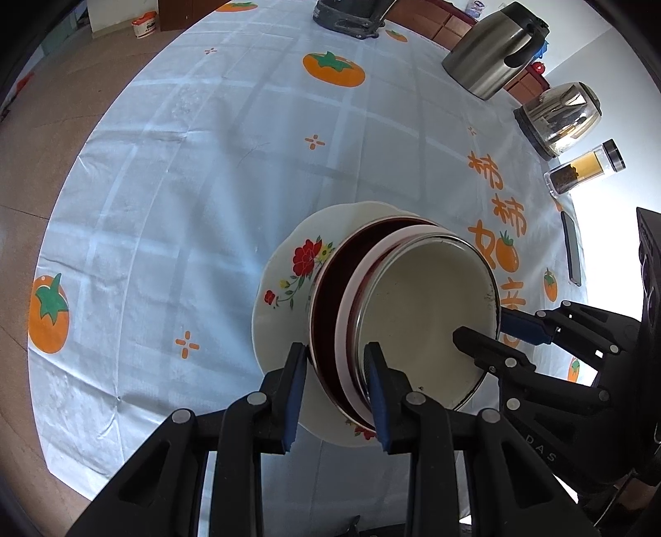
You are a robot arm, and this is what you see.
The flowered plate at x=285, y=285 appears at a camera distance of 159 mm.
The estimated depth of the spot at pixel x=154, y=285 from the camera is 167 mm.
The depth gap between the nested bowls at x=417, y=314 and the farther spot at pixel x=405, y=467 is 33 mm.
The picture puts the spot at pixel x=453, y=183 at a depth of 269 mm.
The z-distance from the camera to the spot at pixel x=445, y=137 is 284 mm.
